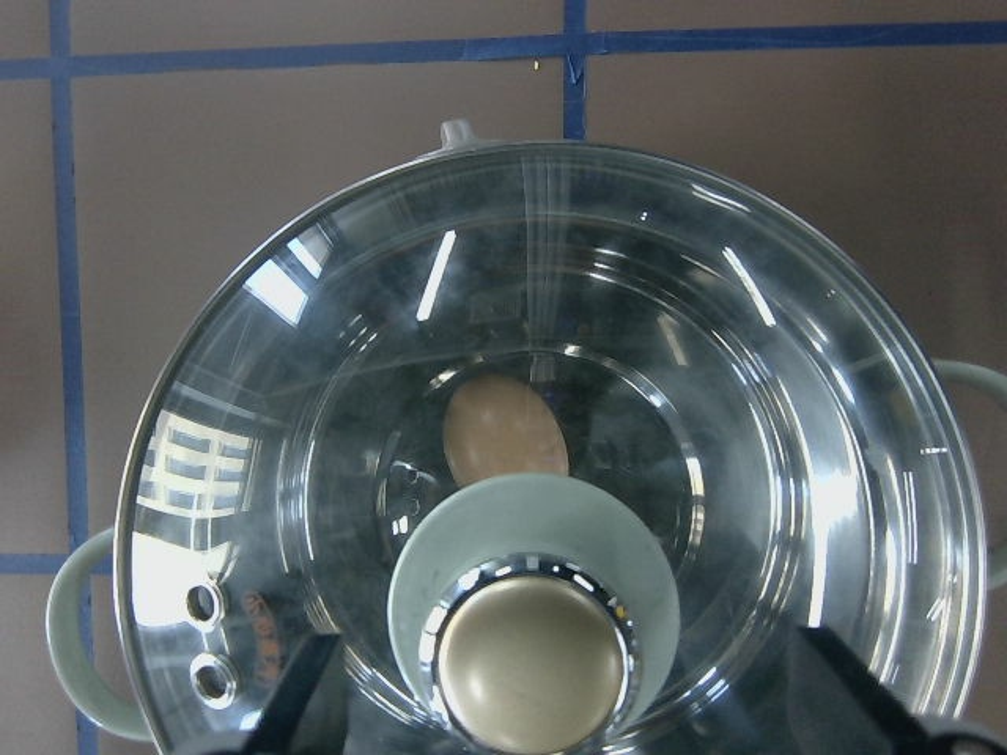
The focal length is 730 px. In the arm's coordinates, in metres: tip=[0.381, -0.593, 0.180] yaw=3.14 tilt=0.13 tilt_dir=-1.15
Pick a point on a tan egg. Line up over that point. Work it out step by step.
Tan egg: pixel (501, 431)
Where the gripper would land: (562, 645)
Error right in the picture ≈ -0.020 m
Error up in the picture ≈ 0.042 m
Picture right, in the arm's axes = (cos(yaw), sin(yaw)) = (cos(3.14), sin(3.14)) = (-1.000, 0.002)
Picture up, in the arm's axes = (-sin(yaw), cos(yaw)) = (-0.002, -1.000)
Move = error right × picture right + error up × picture up = -0.020 × (-1.000, 0.002) + 0.042 × (-0.002, -1.000) = (0.020, -0.042) m
New position = tip + move = (0.381, -0.593) + (0.020, -0.042) = (0.401, -0.635) m
Distance to move = √(0.020² + (-0.042)²) = 0.047 m
Lined up before the move (within 0.02 m)? 0.047 ≥ 0.02, so no
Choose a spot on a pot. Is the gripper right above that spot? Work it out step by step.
Pot: pixel (560, 401)
Where the gripper would land: (562, 645)
Error right in the picture ≈ 0.003 m
Error up in the picture ≈ 0.052 m
Picture right, in the arm's axes = (cos(yaw), sin(yaw)) = (cos(3.14), sin(3.14)) = (-1.000, 0.002)
Picture up, in the arm's axes = (-sin(yaw), cos(yaw)) = (-0.002, -1.000)
Move = error right × picture right + error up × picture up = 0.003 × (-1.000, 0.002) + 0.052 × (-0.002, -1.000) = (-0.003, -0.052) m
New position = tip + move = (0.381, -0.593) + (-0.003, -0.052) = (0.378, -0.645) m
Distance to move = √((-0.003)² + (-0.052)²) = 0.052 m
Lined up (within 0.02 m)? 0.052 ≥ 0.02, so no
